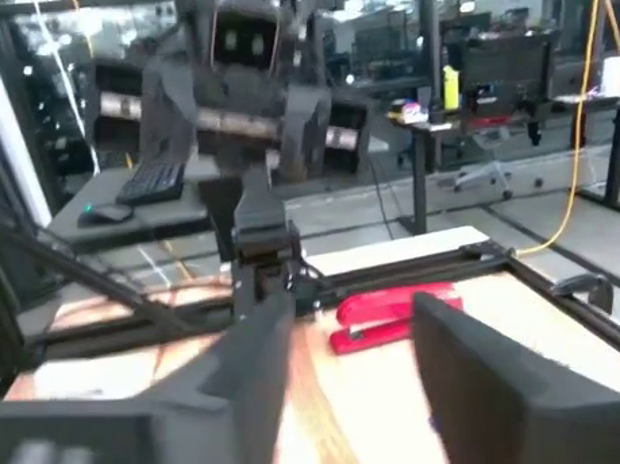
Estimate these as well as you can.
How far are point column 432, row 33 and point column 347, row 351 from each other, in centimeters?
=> 338.2
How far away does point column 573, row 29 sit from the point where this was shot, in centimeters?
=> 333.7
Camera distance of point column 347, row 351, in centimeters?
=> 53.8
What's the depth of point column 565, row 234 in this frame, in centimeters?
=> 256.9
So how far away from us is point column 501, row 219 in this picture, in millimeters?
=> 2890
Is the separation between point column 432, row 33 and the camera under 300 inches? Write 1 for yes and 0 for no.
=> 1
